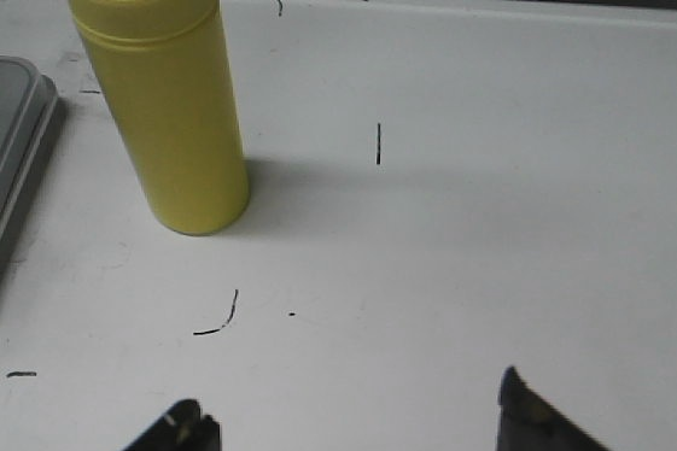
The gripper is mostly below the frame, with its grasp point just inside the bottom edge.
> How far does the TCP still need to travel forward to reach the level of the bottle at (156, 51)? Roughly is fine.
0.17 m
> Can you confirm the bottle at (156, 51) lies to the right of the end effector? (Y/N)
N
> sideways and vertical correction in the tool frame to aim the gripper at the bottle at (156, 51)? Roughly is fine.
0.08 m left; 0.07 m up
